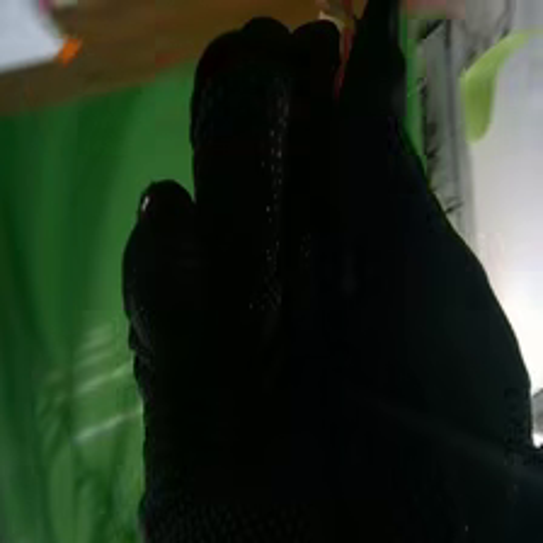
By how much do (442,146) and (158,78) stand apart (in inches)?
115.84

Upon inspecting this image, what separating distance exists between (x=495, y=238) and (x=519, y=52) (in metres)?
0.902

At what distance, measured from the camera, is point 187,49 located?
30.8 cm

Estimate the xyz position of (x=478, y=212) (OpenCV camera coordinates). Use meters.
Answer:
(1.945, -0.309, 2.583)

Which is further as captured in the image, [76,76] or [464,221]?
[464,221]

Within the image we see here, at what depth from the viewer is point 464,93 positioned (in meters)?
2.462

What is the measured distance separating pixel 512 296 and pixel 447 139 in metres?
1.034

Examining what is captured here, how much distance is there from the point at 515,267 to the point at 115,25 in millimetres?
3284

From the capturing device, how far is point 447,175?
2.654m

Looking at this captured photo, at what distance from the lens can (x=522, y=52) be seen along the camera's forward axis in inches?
86.31

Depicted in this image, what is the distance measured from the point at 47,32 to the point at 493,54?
298.9 cm

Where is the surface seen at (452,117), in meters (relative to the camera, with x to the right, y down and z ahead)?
(1.657, -0.798, 2.531)

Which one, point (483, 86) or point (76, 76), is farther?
point (483, 86)

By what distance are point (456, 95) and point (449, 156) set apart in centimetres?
31.0

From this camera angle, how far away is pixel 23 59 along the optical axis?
0.243 meters

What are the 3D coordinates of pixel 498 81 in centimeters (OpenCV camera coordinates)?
(191.2, -90.6, 231.9)

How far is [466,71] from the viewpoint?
238.6 cm

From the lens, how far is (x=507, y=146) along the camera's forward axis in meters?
2.378

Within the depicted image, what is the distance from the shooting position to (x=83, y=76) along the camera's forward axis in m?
0.289

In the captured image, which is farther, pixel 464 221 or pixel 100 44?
pixel 464 221

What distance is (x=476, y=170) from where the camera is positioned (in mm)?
2536
